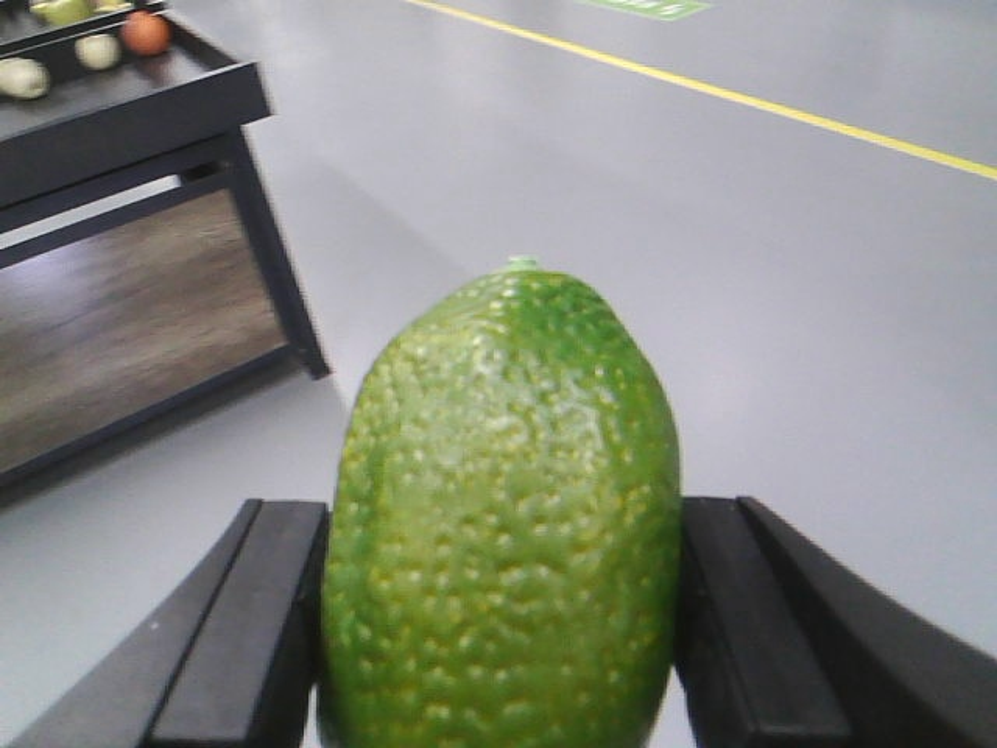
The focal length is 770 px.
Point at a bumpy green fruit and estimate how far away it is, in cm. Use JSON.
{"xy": [503, 564], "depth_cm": 9.7}
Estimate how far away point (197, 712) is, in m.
0.082
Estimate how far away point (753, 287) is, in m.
1.945
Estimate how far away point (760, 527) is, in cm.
11.4
